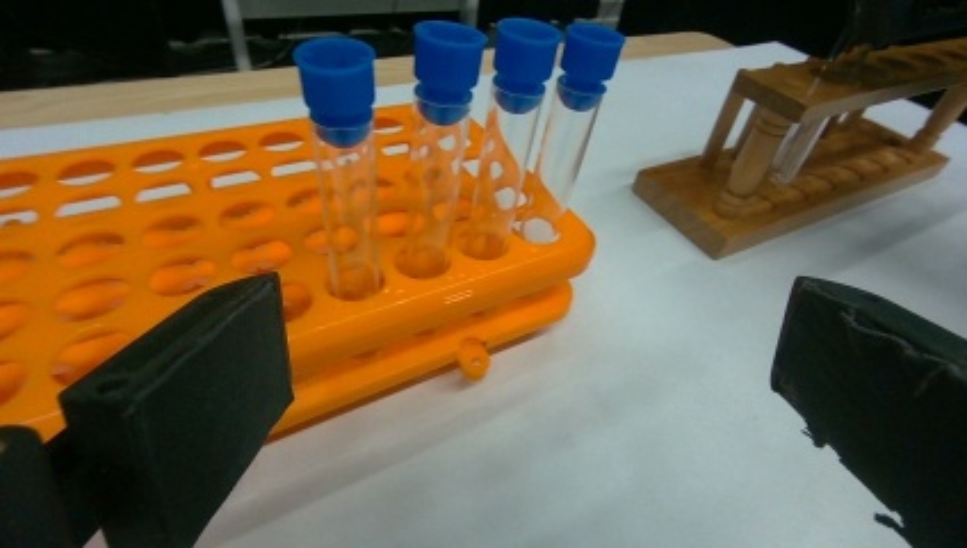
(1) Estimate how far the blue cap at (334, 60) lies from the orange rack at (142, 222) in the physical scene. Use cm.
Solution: Around 10.0cm, point to point.
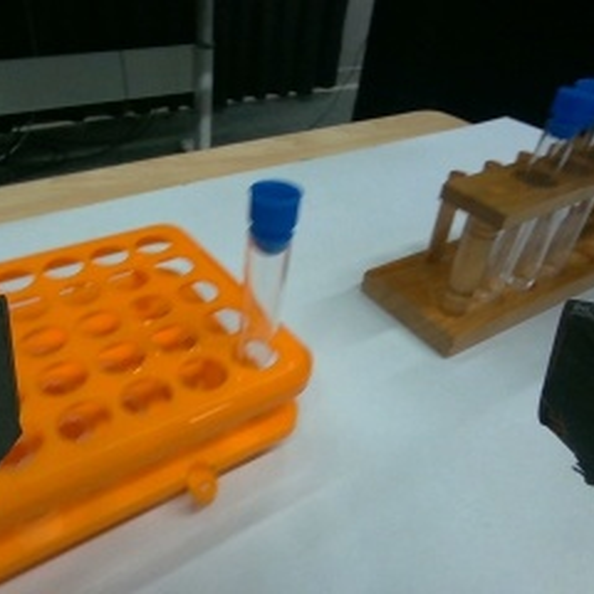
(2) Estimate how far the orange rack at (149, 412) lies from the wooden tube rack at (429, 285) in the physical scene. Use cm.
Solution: Around 19.2cm, point to point.
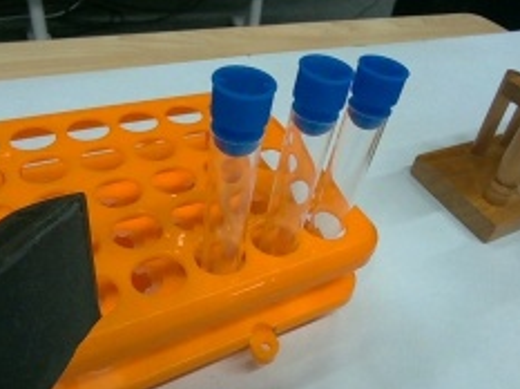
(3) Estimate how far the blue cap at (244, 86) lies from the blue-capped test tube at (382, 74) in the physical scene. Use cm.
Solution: Around 4.7cm, point to point.
